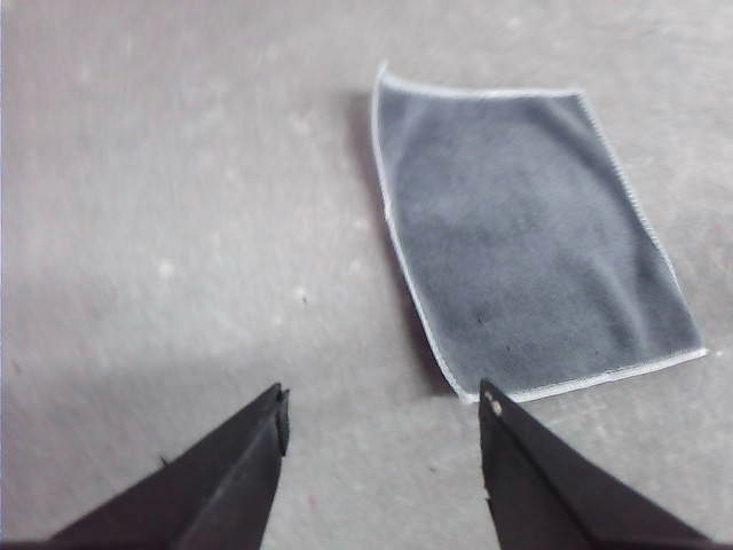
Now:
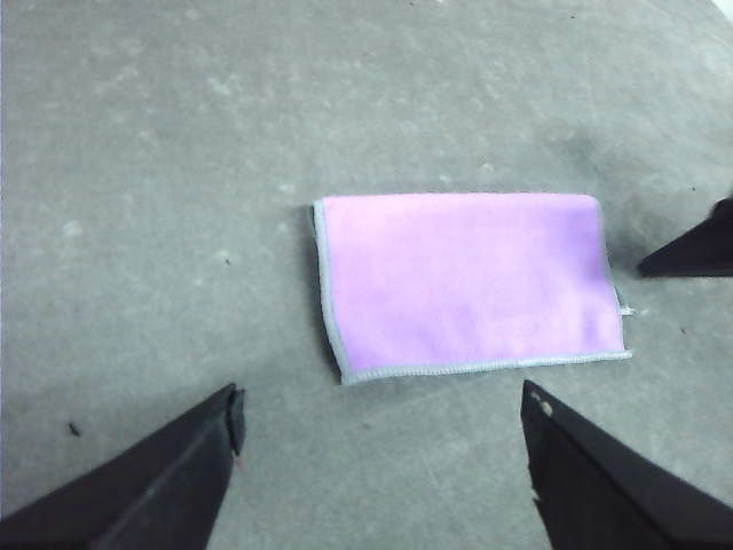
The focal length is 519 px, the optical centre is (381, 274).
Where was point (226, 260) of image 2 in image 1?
[303, 298]
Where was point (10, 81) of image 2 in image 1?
[110, 122]
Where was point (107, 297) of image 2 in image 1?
[196, 334]
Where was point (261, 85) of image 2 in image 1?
[338, 118]
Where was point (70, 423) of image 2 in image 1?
[162, 457]
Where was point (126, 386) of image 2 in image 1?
[212, 422]
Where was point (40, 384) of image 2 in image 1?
[138, 418]
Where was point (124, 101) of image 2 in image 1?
[212, 139]
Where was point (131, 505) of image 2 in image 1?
on the gripper
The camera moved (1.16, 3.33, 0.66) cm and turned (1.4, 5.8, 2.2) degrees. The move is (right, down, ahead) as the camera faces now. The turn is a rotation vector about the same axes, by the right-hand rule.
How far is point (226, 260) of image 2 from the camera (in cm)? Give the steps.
In image 1: (303, 298)
Lens distortion: small
With the camera's turn undone = (303, 298) rotated by (-1.4, -5.8, -2.2) degrees = (249, 315)
Parallax in y = 315 − 260 = 55 px
Pixels from centre = 315 − 274 = 41 px
Depth = (focal length × move down − pixels from centre × move ahead) ÷ parallax = (519 × 3.33 − 41 × 0.66) ÷ 55 = (1728.27 − 27.06) ÷ 55 = 1701.21 ÷ 55 = 30.9 cm
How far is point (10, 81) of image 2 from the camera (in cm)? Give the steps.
In image 1: (110, 122)
Lens distortion: small
With the camera's turn undone = (110, 122) rotated by (-1.4, -5.8, -2.2) degrees = (35, 139)
Parallax in y = 139 − 81 = 58 px
Pixels from centre = 139 − 274 = -135 px
Depth = (focal length × move down − pixels from centre × move ahead) ÷ parallax = (519 × 3.33 − (-135) × 0.66) ÷ 58 = (1728.27 − (-89.1)) ÷ 58 = 1817.37 ÷ 58 = 31.3 cm
